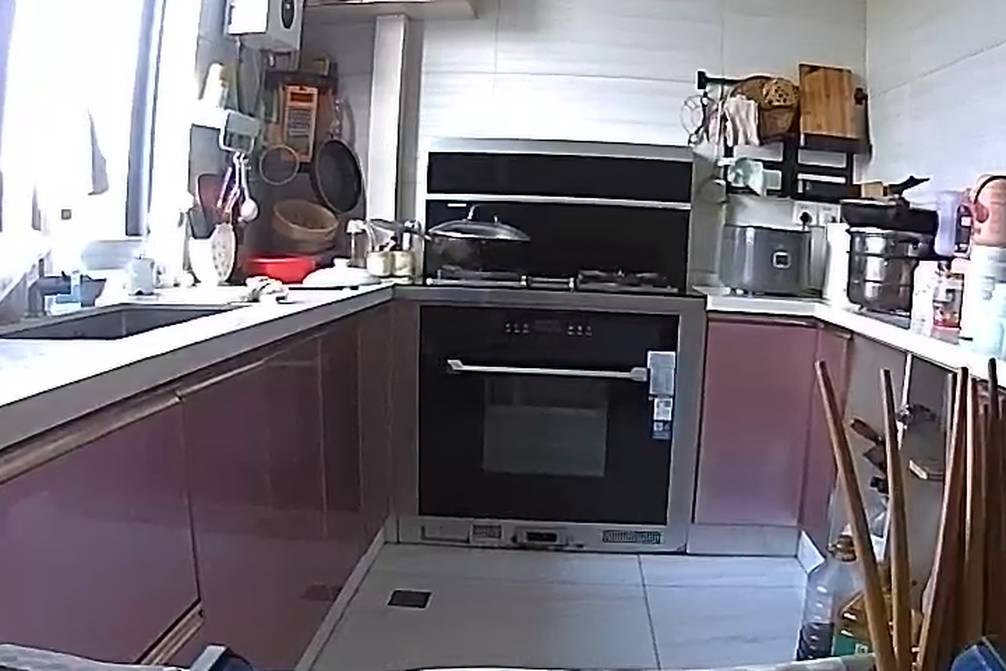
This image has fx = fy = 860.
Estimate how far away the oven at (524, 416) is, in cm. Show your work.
True span ≈ 82.7 cm
Edges: (416, 411), (695, 426)
Span in pixels = √((695 − 416)² + (426 − 411)²) = 279 px
Distance = focal length × true span / span in pixels = 860 × 82.7 / 279 = 254.9 cm
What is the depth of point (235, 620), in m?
1.301
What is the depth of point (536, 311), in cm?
247.8
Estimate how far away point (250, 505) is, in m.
1.387
